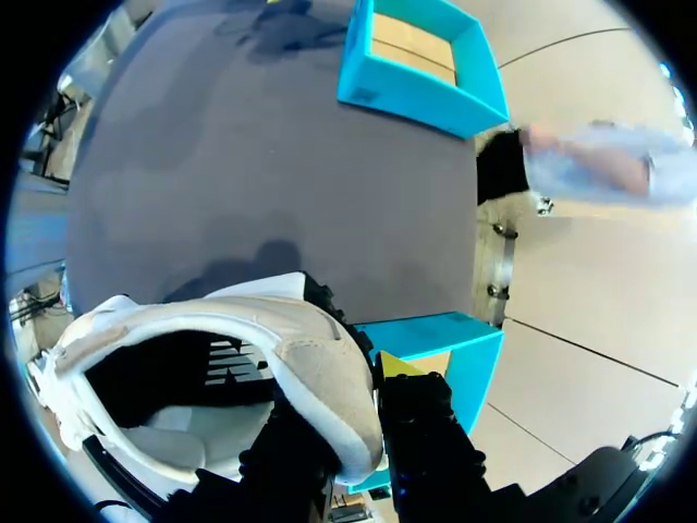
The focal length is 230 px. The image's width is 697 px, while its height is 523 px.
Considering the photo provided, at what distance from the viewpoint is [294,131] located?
1.051 ft

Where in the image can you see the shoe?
(207, 360)

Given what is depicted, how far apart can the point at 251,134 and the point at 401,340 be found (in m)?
0.414

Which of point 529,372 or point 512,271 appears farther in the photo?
point 512,271

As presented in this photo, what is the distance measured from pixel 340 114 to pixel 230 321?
392 mm

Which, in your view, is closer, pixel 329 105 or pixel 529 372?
pixel 329 105

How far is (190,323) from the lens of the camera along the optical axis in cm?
8.2

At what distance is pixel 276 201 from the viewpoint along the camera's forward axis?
13.02 inches

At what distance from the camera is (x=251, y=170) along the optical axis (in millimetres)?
308

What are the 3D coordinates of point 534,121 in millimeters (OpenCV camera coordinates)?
(1530, -1316, 1305)

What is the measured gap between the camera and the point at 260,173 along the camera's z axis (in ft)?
1.032

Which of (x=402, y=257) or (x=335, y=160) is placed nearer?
(x=335, y=160)

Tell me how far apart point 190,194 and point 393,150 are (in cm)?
36.6

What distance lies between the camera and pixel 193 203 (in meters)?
0.281

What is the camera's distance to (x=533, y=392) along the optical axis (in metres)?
1.192

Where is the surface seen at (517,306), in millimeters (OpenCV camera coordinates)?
(1214, 304, 1497)

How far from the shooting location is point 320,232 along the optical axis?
36.4 cm

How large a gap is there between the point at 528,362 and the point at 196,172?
2.037m
